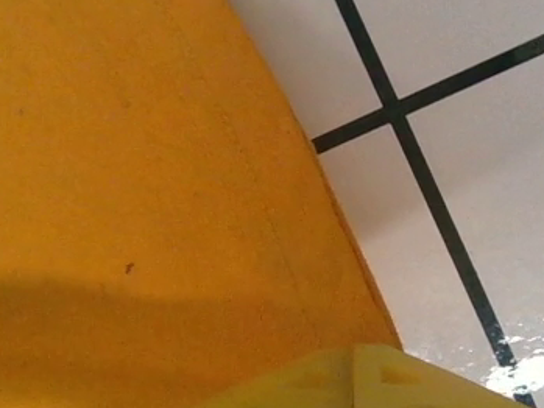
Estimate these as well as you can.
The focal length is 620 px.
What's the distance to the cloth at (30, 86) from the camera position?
approximately 14.7 cm

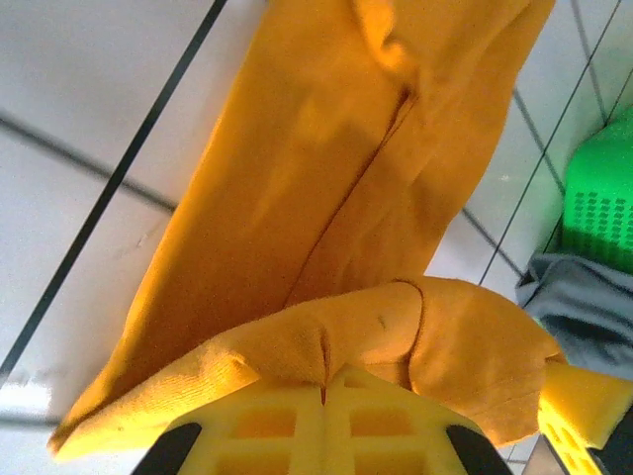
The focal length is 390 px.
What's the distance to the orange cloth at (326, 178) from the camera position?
approximately 20.4 cm

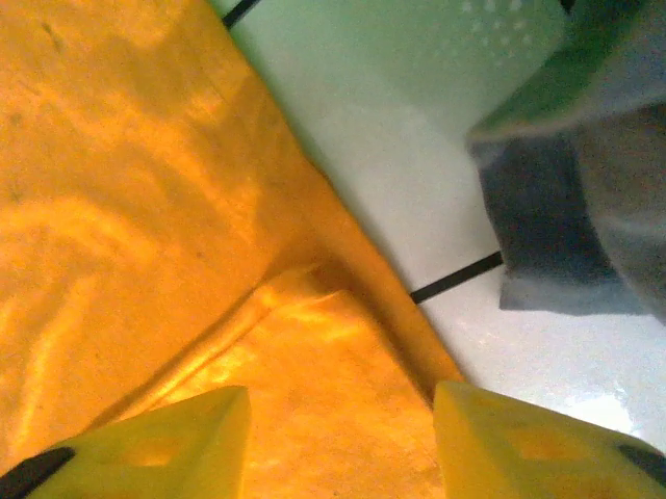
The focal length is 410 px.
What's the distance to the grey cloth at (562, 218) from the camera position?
approximately 10.3 cm

